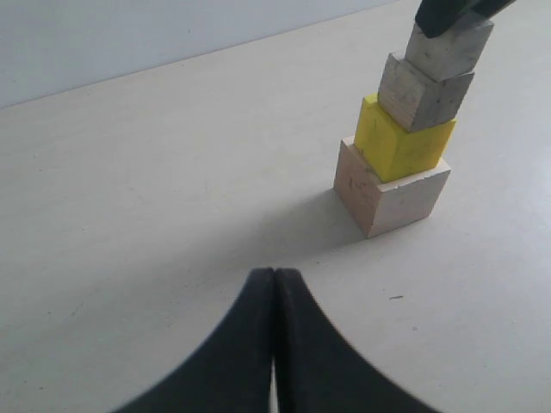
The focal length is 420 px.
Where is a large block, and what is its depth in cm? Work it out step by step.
Pixel: (381, 206)
Opposite edges: (334, 181), (434, 205)
Size in the image = sqrt((434 - 334)**2 + (205 - 181)**2) = 103 px
Real size ~ 10.9 cm
Distance from the camera = focal length * real size / size in the image = 420 * 10.9 / 103 = 44.4 cm
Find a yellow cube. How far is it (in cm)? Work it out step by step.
Pixel: (399, 154)
Opposite edges: (356, 129), (439, 157)
Size in the image = sqrt((439 - 356)**2 + (157 - 129)**2) = 88 px
Real size ~ 8.1 cm
Distance from the camera = focal length * real size / size in the image = 420 * 8.1 / 88 = 38.7 cm
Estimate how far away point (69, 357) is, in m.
0.38
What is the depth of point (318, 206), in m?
0.49
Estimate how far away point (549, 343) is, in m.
0.39
